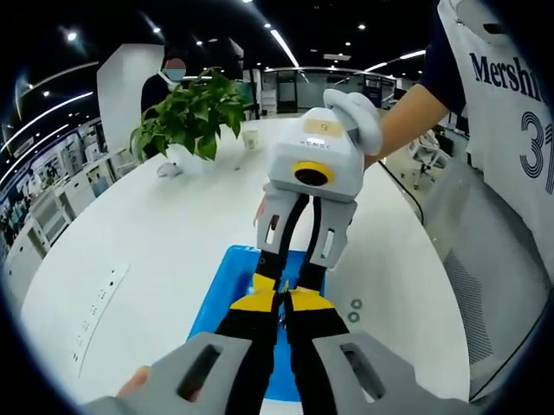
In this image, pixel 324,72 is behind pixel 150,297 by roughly 4.49 m.
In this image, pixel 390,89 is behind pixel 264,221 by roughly 4.09 m.
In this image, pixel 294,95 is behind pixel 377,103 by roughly 0.88 m.
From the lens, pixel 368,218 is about 0.34 m away.
